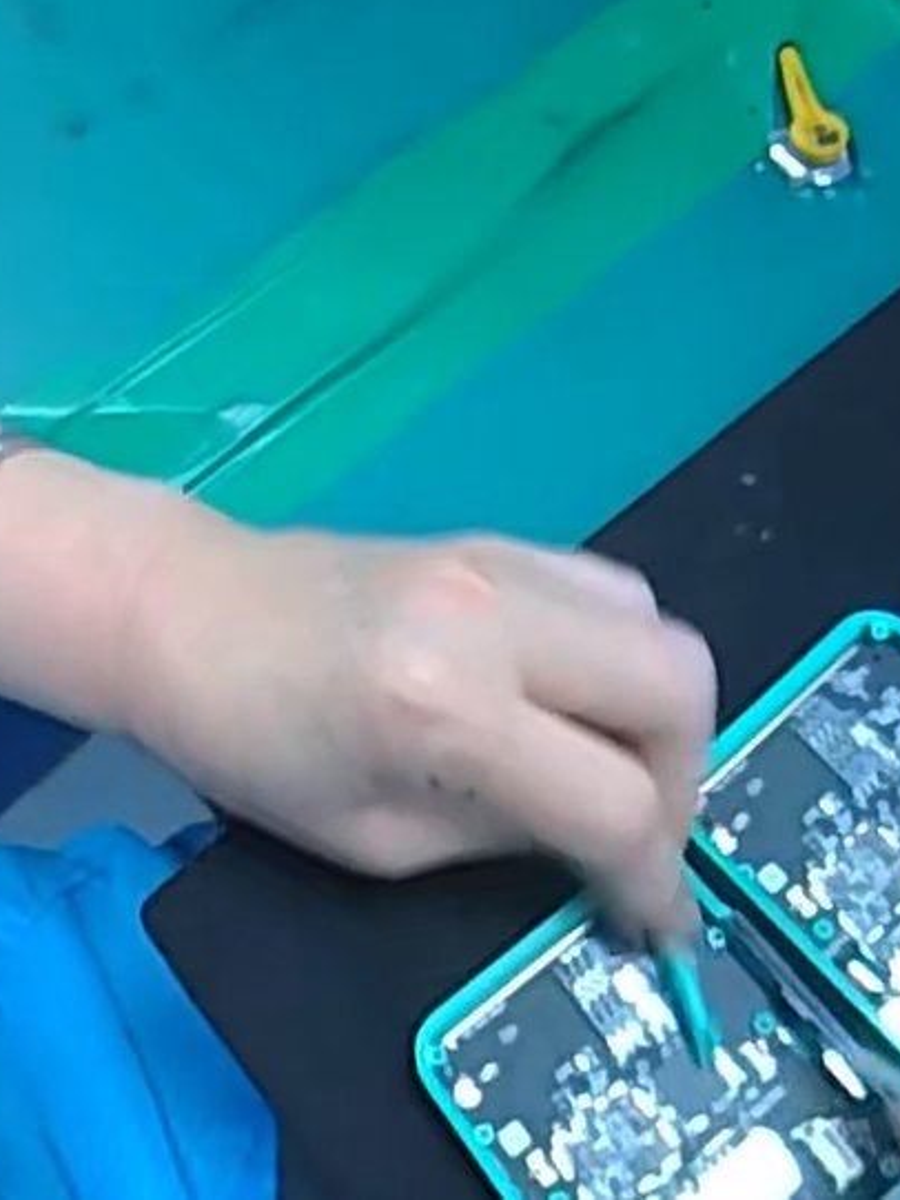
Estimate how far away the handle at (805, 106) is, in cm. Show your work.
Edges: (776, 51), (845, 158)
True size ≈ 3.8 cm
Size in the image = √((845 - 776)² + (158 - 51)²) = 127 px
Focal length ≈ 1500 px
Depth = focal length × true size / size in the image = 1500 × 3.8 / 127 = 44.9 cm
